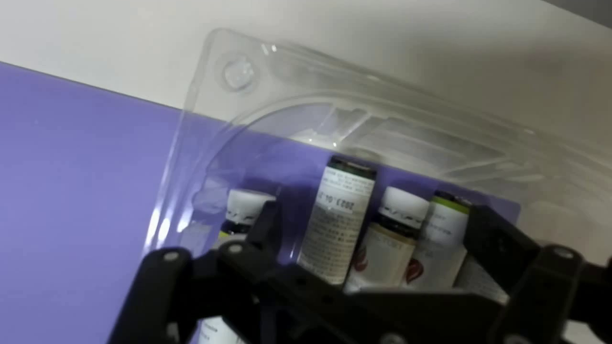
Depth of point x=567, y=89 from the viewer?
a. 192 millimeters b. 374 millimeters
a. 192 millimeters
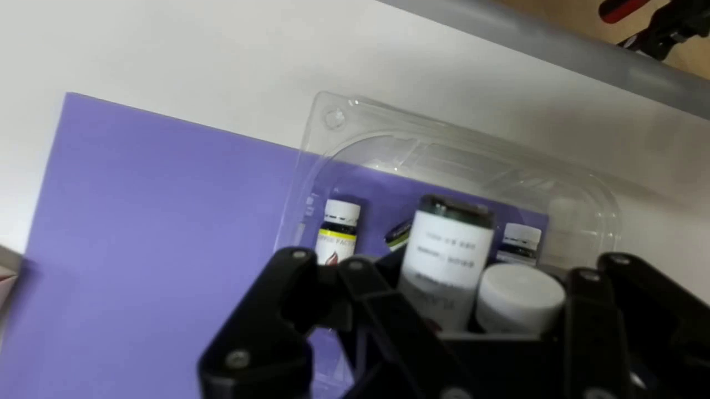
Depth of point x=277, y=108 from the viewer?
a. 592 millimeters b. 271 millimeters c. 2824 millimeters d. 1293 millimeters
b. 271 millimeters
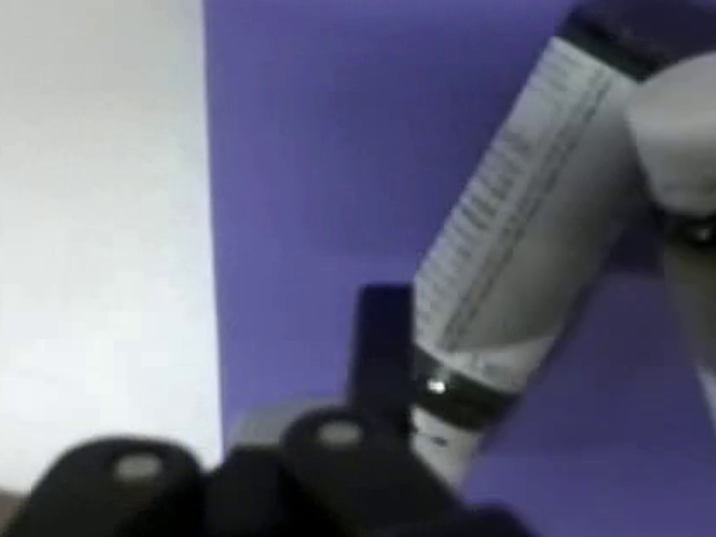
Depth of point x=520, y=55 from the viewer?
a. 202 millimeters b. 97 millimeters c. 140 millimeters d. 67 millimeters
a. 202 millimeters
